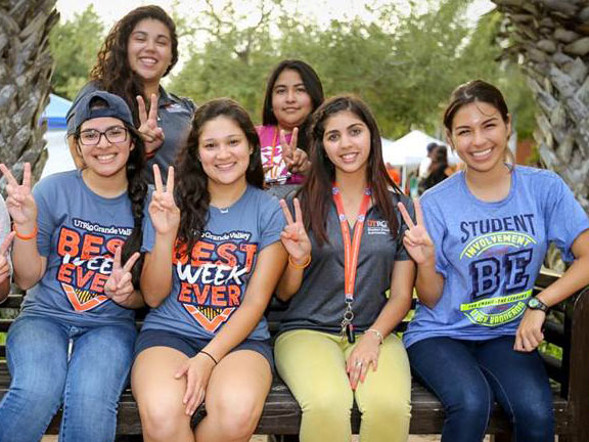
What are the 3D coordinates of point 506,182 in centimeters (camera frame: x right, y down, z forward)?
(85, -15, 343)

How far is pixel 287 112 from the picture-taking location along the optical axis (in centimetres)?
406

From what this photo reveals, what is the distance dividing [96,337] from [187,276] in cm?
41

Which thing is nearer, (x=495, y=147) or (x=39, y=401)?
(x=39, y=401)

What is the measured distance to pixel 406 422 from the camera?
2.90 metres

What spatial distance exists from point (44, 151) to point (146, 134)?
1.93m

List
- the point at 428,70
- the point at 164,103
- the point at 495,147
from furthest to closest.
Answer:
the point at 428,70 → the point at 164,103 → the point at 495,147

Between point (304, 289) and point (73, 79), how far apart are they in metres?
25.9

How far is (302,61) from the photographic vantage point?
4.18 metres

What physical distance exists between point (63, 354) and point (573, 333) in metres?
1.86

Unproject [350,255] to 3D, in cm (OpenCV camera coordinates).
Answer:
(21, 13, 323)

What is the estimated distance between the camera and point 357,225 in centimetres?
328

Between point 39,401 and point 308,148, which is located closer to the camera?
point 39,401

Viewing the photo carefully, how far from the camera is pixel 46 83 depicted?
5.14 m

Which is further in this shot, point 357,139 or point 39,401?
point 357,139

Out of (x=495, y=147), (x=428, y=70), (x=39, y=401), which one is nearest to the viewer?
(x=39, y=401)

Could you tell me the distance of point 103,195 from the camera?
323cm

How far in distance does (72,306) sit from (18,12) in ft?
8.48

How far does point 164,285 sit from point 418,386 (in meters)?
1.03

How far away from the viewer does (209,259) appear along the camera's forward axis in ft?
10.3

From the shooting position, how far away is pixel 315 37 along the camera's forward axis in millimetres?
22136

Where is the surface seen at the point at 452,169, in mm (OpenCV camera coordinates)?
(3296, -1090, 17750)

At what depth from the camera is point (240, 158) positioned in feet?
10.6
